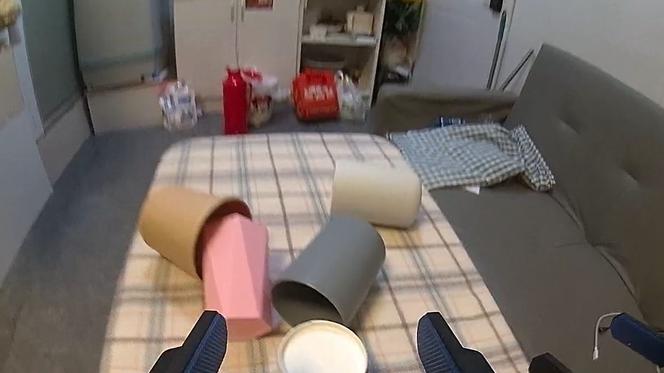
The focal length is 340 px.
1. length the grey cup please
Report lengths in cm. Answer in a sentence.
My estimate is 11.6 centimetres.
2. would the grey cup be more than 9.3 centimetres across
no
3. Give me the range from the camera to the grey cup. Report lengths in cm. Answer in a sentence.
It's roughly 25.7 centimetres from the lens.
